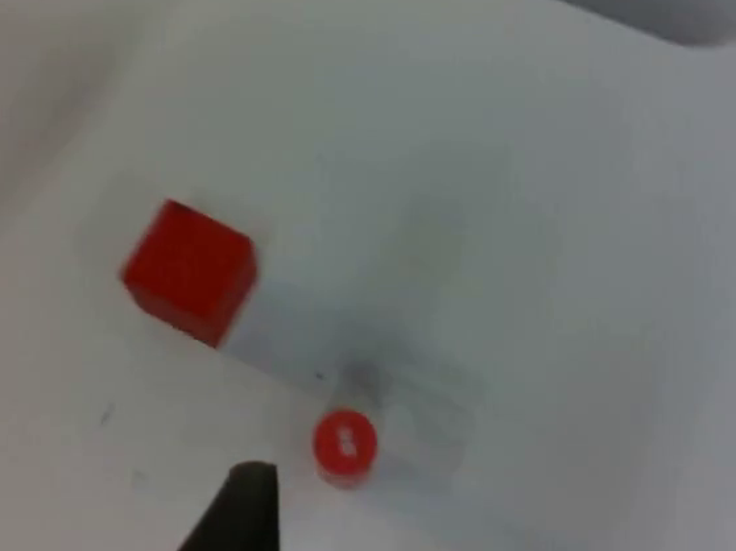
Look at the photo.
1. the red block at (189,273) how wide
6 cm
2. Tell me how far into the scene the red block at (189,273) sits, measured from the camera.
39 cm
